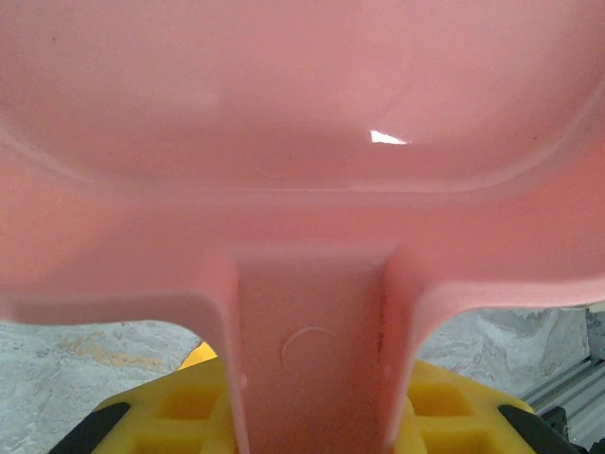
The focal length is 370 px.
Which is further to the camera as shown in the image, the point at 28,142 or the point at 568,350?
the point at 568,350

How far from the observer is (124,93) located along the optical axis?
0.231 feet

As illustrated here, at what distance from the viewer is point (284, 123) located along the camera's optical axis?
74 mm

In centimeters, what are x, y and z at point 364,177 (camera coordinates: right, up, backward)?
(1.2, 1.0, -7.5)

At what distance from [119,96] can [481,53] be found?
0.230ft

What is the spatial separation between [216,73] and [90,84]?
24 millimetres

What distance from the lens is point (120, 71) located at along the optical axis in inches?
2.72

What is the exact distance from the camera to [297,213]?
0.063 metres

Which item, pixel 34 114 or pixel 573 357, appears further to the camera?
pixel 573 357

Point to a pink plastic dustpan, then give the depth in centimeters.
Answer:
(302,123), 7.4 centimeters

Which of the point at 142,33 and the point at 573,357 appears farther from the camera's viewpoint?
the point at 573,357

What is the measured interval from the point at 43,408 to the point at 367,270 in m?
0.297

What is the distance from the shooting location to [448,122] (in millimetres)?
75

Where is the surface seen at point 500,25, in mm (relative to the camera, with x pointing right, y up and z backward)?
(36, 38, -69)

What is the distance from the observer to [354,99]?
73 millimetres

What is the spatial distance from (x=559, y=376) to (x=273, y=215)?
758 millimetres

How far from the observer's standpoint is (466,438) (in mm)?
59

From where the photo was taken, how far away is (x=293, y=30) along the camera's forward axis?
0.068 meters
